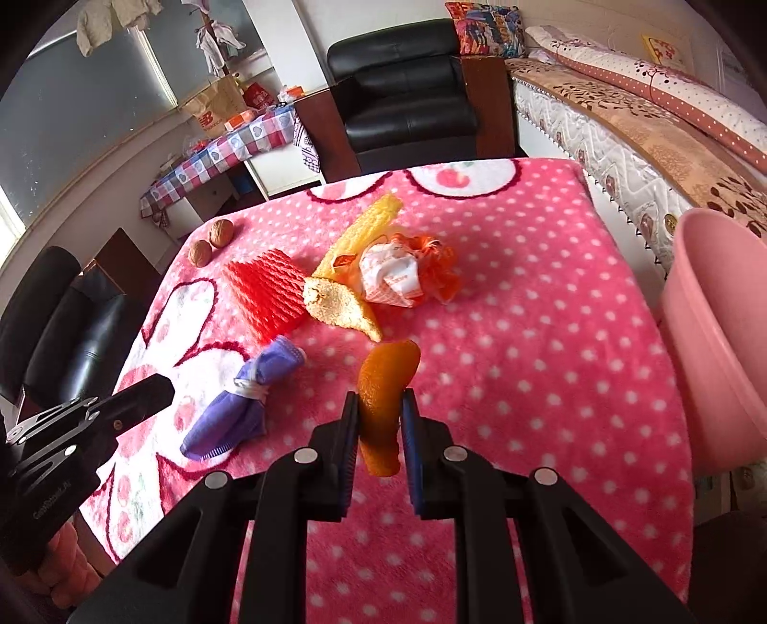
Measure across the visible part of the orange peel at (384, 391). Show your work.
Real size ≈ 6.0 cm
Edges: (369, 471), (394, 341)
Size in the image = √((394 - 369)² + (471 - 341)²) = 132 px
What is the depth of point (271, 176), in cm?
137.5
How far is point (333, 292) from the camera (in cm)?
19.6
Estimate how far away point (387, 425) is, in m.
0.115
